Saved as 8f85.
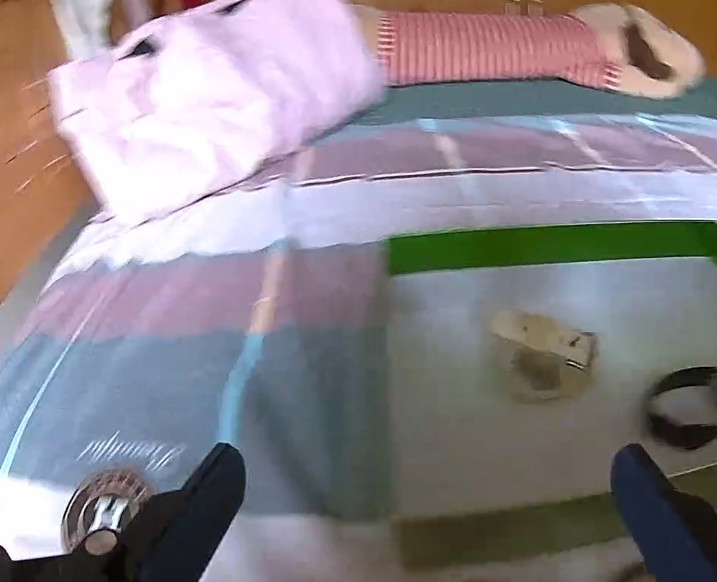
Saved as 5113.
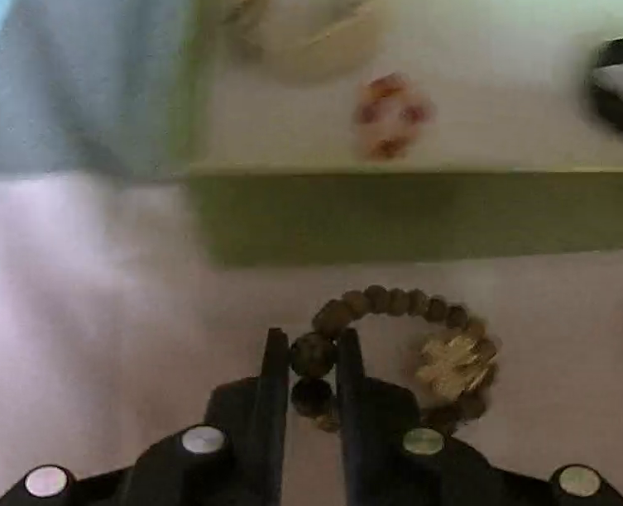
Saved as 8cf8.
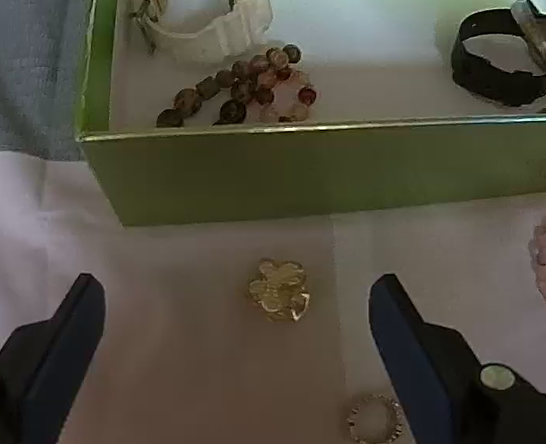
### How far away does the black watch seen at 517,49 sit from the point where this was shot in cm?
Around 23.9 centimetres.

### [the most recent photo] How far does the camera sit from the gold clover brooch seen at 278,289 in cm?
Its depth is about 18.1 centimetres.

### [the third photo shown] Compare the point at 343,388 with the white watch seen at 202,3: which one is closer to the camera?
The point at 343,388, by the look of it.

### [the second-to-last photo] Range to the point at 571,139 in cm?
Approximately 19.0 centimetres.

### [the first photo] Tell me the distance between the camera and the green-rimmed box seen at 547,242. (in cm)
Somewhere near 31.4 centimetres.

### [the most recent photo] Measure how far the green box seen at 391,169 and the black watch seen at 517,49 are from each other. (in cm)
The distance is about 15.4 centimetres.

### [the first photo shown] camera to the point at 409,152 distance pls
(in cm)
62.5 centimetres or so.

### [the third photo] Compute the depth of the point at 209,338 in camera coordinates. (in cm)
Somewhere near 17.3 centimetres.

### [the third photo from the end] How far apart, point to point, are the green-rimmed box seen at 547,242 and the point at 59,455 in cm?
About 40.5 centimetres, straight-line.

